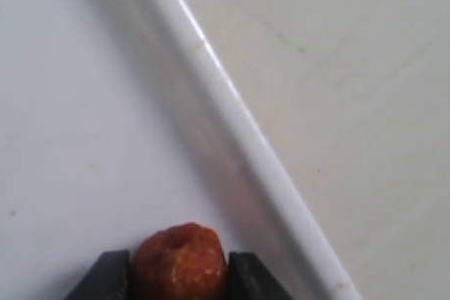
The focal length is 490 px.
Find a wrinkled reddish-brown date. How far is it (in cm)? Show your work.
Location: (177, 266)
Endpoints: (132, 287), (227, 277)
Apparent size = sqrt((227 - 132)^2 + (287 - 277)^2) = 96 px
True size: about 2.1 cm
Depth = focal length * true size / apparent size = 490 * 2.1 / 96 = 10.7 cm
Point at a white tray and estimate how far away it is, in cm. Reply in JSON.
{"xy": [45, 85], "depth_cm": 11.8}
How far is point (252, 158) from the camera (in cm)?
12.2
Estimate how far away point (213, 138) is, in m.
0.121
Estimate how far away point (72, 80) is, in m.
0.118
